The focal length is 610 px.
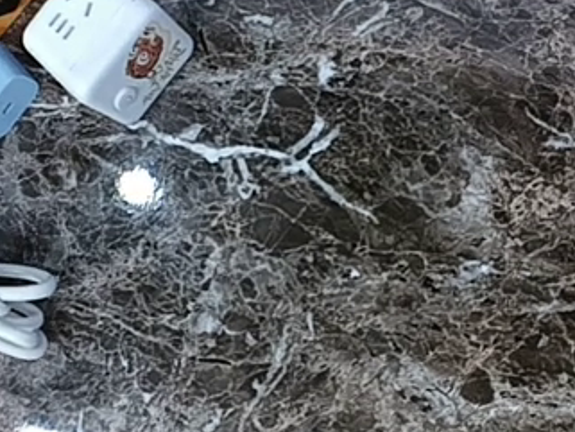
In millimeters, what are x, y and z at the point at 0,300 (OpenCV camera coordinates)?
(-151, 44, 297)

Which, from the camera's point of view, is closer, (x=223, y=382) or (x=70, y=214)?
(x=223, y=382)

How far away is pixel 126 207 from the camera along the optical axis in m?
0.317

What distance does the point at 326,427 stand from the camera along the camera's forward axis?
0.282 m

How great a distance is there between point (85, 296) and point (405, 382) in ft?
0.566

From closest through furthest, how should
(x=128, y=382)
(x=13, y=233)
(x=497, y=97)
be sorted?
1. (x=497, y=97)
2. (x=128, y=382)
3. (x=13, y=233)

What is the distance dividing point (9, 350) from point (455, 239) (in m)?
0.236

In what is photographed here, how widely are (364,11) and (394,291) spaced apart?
0.459 feet

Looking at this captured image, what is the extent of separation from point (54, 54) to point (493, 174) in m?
0.215

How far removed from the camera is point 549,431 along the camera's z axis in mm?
257

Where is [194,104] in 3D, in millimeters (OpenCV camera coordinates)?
(-49, -57, 314)

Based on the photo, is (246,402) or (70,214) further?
(70,214)

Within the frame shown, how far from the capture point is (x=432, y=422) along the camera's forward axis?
27.1cm

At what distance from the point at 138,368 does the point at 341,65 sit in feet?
0.607

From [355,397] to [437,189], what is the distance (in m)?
0.105

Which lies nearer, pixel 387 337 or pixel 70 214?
pixel 387 337

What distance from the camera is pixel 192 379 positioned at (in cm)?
30.0

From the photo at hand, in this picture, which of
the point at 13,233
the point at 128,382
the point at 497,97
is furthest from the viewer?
the point at 13,233

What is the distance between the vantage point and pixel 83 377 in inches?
12.38

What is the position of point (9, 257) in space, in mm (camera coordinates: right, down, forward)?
(-161, 24, 332)

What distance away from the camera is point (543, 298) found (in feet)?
0.868

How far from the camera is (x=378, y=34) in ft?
0.968

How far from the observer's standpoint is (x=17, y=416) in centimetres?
32.3
